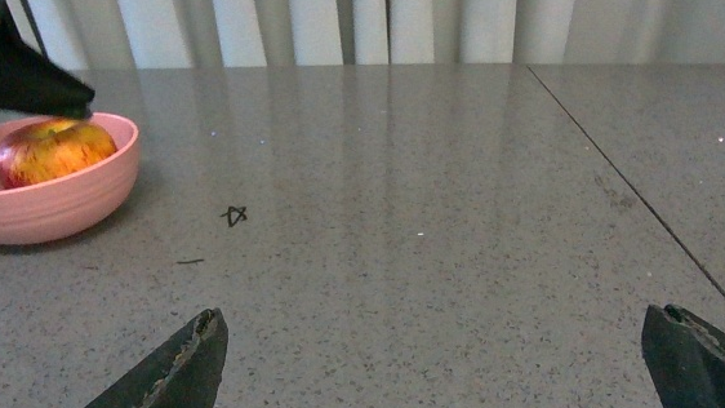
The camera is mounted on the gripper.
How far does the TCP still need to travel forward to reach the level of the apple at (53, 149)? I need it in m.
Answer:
0.228
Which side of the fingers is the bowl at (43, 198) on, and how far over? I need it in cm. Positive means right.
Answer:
-20.4
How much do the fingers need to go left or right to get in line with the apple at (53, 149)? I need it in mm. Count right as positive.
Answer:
-220
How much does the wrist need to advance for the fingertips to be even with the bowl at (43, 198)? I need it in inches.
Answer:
7.2
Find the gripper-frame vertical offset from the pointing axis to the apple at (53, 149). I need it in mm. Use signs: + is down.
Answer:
66
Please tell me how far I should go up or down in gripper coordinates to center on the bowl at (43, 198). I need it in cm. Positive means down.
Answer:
7.7
